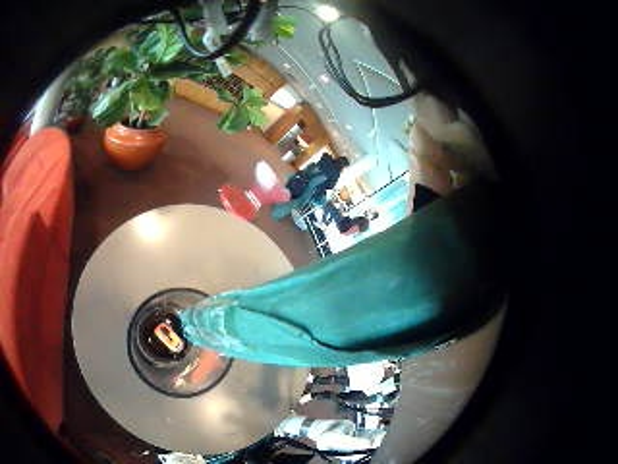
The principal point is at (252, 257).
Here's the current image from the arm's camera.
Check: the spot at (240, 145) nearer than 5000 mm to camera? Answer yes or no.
yes
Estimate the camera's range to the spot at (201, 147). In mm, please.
about 2092 mm
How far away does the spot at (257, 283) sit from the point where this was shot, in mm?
about 558 mm
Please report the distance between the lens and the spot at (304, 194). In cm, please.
about 217.9 cm
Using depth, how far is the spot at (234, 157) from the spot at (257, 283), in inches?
about 121.0 in
